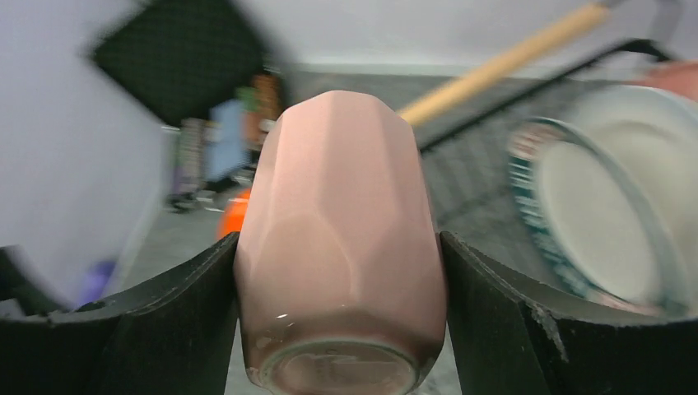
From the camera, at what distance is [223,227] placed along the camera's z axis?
0.634m

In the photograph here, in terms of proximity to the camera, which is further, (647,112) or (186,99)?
(186,99)

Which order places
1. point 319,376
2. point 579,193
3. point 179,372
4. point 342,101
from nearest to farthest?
point 179,372 < point 319,376 < point 342,101 < point 579,193

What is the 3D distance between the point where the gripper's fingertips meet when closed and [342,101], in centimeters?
5.8

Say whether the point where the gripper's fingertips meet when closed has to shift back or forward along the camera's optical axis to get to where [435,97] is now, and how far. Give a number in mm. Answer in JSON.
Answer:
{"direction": "forward", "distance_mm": 152}

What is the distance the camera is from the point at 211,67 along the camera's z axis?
0.712 metres

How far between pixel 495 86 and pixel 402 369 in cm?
49.1

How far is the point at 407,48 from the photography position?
0.584m

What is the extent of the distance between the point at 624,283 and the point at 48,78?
2.936ft

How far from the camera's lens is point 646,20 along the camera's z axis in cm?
38.9

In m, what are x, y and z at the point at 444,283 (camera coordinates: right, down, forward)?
(0.032, 0.028, 0.118)

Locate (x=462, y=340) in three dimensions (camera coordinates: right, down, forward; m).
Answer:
(0.038, 0.047, 0.119)

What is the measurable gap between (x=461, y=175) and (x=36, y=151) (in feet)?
2.464

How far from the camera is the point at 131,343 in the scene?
0.067m

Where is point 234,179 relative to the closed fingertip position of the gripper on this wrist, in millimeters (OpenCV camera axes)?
(-205, -51, 505)

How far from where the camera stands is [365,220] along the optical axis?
10.9cm

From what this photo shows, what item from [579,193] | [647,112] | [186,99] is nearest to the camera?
[647,112]

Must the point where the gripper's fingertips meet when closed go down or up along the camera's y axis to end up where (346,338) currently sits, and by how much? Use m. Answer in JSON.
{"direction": "down", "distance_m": 0.020}

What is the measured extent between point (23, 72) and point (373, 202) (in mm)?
791

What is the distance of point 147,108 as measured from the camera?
0.761m

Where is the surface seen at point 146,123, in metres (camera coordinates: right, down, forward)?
(-0.452, -0.171, 0.798)

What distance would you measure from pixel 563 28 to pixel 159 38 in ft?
2.172

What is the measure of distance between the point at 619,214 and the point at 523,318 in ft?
0.799

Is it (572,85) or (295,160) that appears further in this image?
(572,85)

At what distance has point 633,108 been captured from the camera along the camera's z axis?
27.8cm

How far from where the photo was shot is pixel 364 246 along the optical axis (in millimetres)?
104

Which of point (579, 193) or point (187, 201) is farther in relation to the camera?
point (187, 201)
